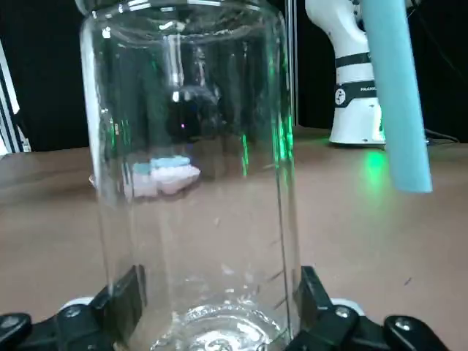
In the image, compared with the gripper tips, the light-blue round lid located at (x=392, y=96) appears higher.
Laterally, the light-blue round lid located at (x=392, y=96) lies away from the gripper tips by 7.0 cm to the right.
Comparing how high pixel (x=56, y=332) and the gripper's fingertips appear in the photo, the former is lower.
